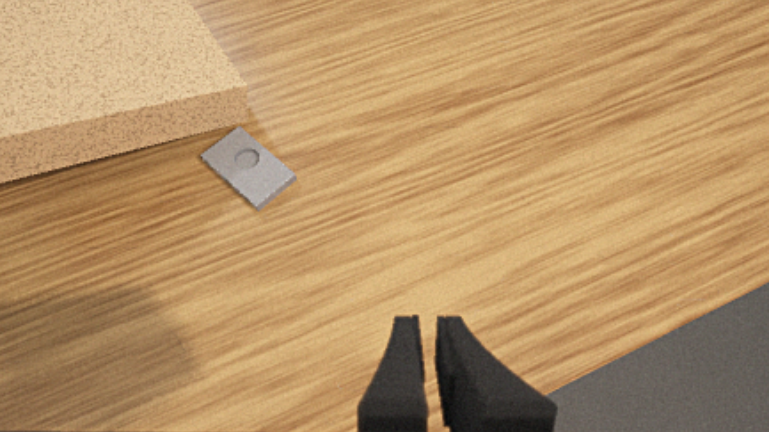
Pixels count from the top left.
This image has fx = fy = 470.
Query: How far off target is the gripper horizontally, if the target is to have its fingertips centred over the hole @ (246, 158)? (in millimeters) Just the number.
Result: 219
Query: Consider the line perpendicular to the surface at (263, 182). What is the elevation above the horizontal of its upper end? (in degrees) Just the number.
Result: 90
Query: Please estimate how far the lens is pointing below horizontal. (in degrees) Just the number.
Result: 61
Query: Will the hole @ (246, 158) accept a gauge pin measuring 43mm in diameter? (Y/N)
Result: N
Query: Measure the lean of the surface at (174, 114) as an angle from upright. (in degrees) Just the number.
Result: 0
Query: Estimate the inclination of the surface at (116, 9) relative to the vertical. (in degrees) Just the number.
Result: 75
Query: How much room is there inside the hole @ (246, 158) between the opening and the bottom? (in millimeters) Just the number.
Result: 5
